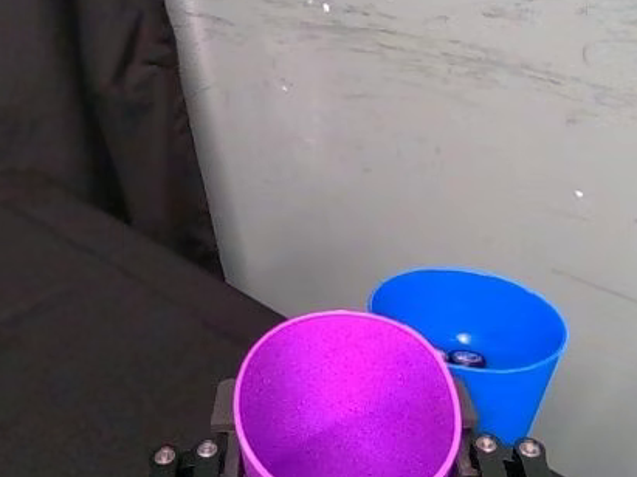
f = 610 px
Q1. Less than 95 cm from the camera: is that where pixel (151, 366) is? (Y/N)
A1. Y

Q2. What's the depth of pixel (72, 81) in this frame? No need to be exact.
A2. 80 cm

Q3. does the camera sit more than 30 cm from the purple cup at (344, 418)
(Y/N)
A3. N

